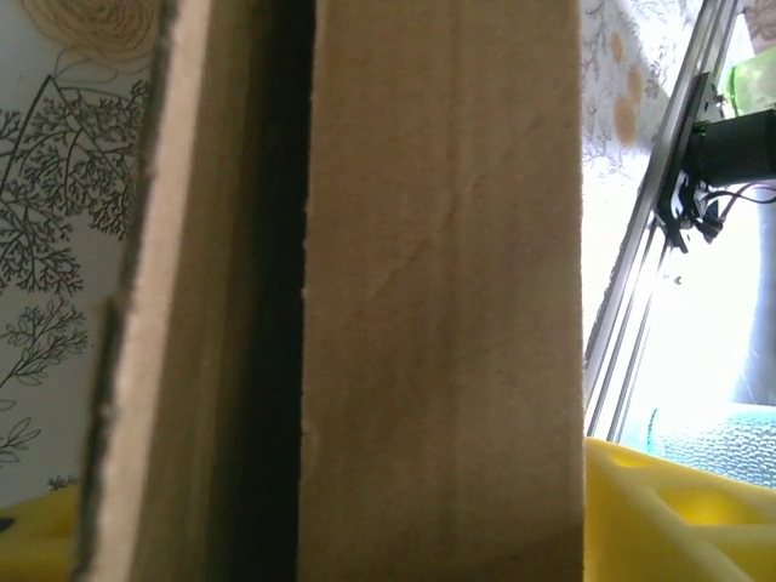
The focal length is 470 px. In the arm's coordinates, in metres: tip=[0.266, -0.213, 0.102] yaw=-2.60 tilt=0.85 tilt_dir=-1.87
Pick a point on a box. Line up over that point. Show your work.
Box: pixel (429, 381)
Going straight down, the gripper lands at: (233, 407)
Error right in the image ≈ -0.019 m (measured parallel to the ground, though from here the point appears right of the landing spot)
Error up in the image ≈ 0.021 m
Image right, in the arm's axes = (cos(yaw), sin(yaw)) = (cos(-2.60), sin(-2.60)) = (-0.857, -0.516)
Image up, in the arm's axes = (-sin(yaw), cos(yaw)) = (0.516, -0.857)
Move = error right × image right + error up × image up = -0.019 × (-0.857, -0.516) + 0.021 × (0.516, -0.857) = (0.027, -0.008) m
Goal = tip + move = (0.266, -0.213) + (0.027, -0.008) = (0.293, -0.221) m
Distance to move = √(0.027² + (-0.008)²) = 0.028 m
Lined up before moving (within 0.02 m)? 0.028 ≥ 0.02, so no
